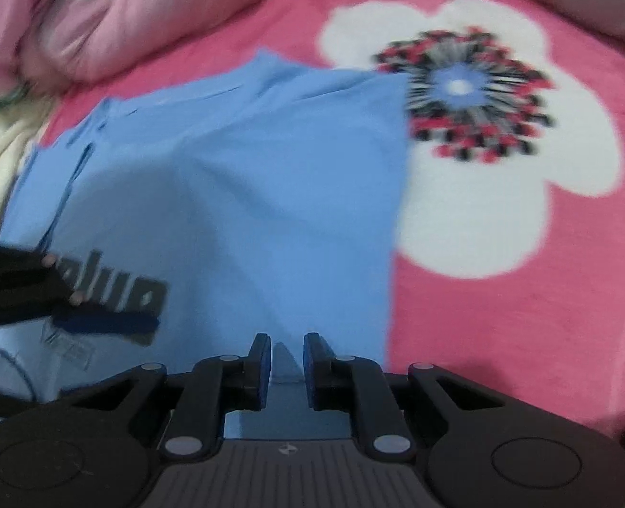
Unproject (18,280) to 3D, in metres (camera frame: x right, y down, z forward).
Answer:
(-0.143, 0.013, 0.131)

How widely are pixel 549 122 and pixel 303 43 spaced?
201 millimetres

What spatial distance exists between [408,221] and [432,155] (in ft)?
0.15

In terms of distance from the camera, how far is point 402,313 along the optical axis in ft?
0.57

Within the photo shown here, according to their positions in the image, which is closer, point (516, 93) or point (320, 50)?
point (516, 93)

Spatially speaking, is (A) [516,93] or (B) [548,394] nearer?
(B) [548,394]

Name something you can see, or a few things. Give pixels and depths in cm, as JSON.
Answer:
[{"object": "shirt", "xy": [244, 178], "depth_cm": 23.0}, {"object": "blanket", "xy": [530, 312], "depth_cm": 15.4}]

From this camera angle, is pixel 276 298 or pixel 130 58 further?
pixel 130 58

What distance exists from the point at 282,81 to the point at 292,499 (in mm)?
266

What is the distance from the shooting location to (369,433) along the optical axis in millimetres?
60

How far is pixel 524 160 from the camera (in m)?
0.18

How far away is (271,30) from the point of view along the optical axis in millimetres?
282

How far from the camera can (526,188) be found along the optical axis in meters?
0.17

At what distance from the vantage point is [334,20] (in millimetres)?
264

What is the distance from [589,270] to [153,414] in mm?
202

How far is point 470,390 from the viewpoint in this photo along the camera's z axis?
7.7 cm

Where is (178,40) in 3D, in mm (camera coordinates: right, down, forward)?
(-148, -243, 333)

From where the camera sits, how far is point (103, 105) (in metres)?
0.33
